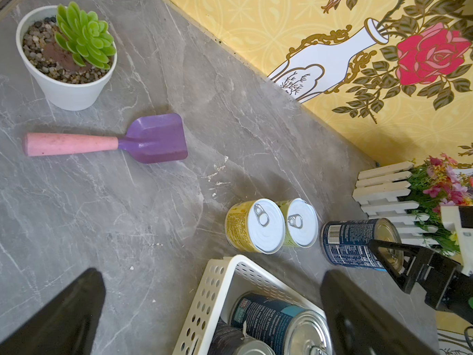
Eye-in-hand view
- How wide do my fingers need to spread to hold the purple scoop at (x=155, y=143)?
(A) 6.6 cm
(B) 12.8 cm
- (A)
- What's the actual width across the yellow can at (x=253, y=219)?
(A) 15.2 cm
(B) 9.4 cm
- (B)
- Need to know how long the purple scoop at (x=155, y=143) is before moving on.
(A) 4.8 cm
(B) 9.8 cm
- (B)
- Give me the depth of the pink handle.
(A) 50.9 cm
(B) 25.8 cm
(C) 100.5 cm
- (B)
